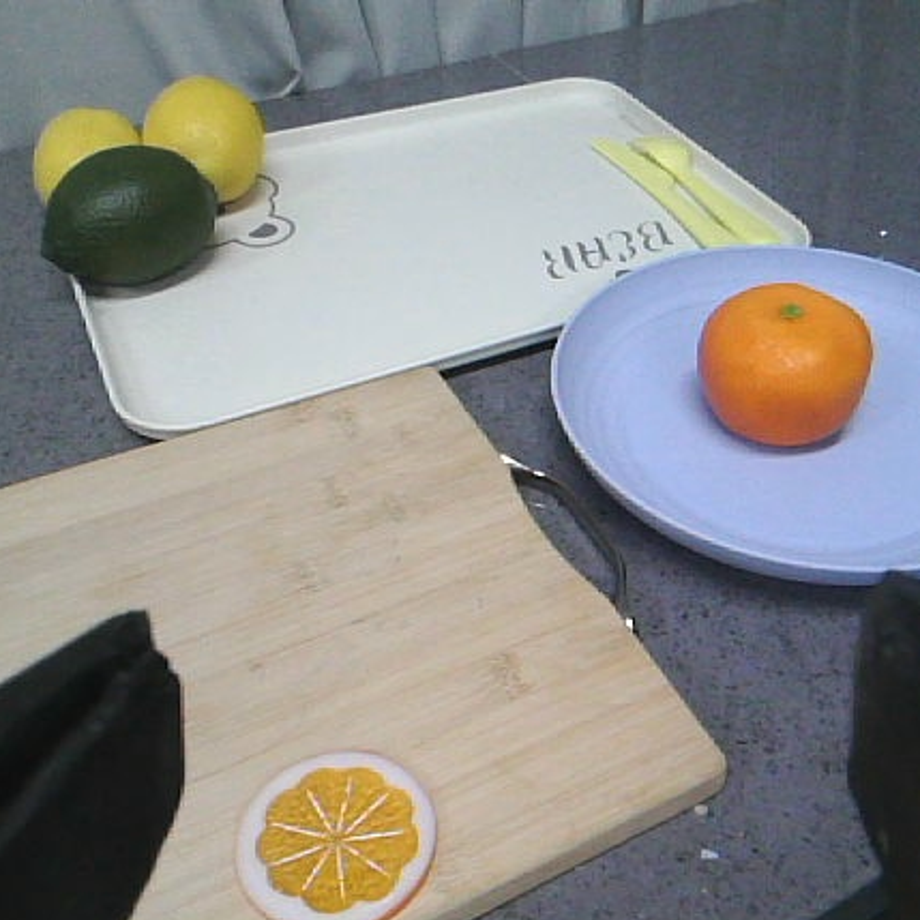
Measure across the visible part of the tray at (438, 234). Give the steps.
Real size ≈ 37.7 cm
Edge pixels: (84, 318), (719, 162)
Size in the image = sqrt((719 - 84)^2 + (318 - 162)^2) = 654 px
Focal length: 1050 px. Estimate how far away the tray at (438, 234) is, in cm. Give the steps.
Distance from the camera = focal length * real size / size in the image = 1050 * 37.7 / 654 = 60.5 cm
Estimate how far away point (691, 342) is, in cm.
52.2
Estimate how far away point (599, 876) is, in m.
0.324
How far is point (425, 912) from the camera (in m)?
0.304
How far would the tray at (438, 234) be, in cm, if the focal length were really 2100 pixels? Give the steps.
Distance from the camera = focal length * real size / size in the image = 2100 * 37.7 / 654 = 121.1 cm
